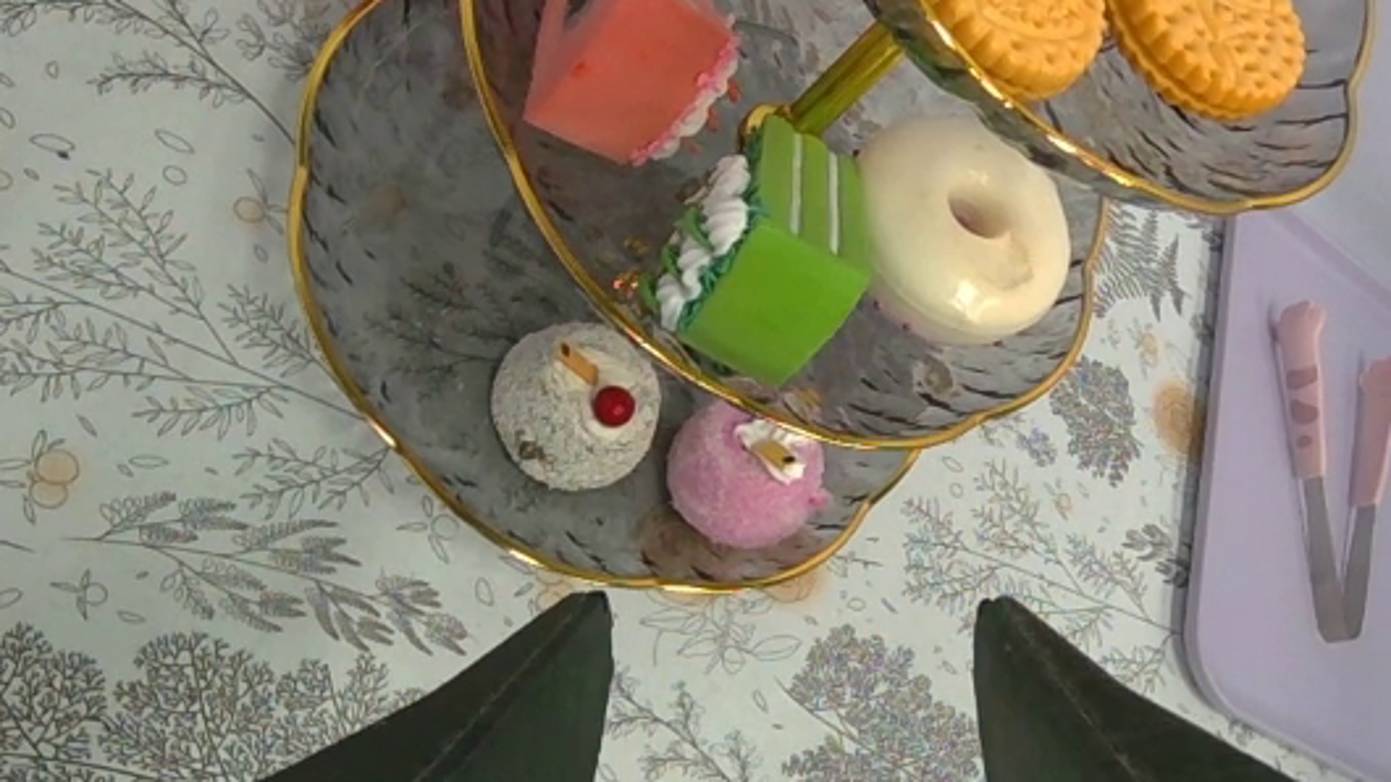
With respect to the pink cupcake, the lilac rectangular tray @ column 1366, row 699 is positioned to the right in the frame.
The lilac rectangular tray @ column 1366, row 699, as compared with the green square cake, is found further to the right in the image.
Shifting the green square cake @ column 754, row 289 onto where the doughnut @ column 964, row 205 is means going, along the camera's axes, 0.056 m right, 0.032 m up and 0.051 m forward.
Pushing the green square cake to the lilac rectangular tray @ column 1366, row 699 moves it, in depth from the camera, farther
Vertical direction in the photo, the doughnut to the lilac rectangular tray @ column 1366, row 699: down.
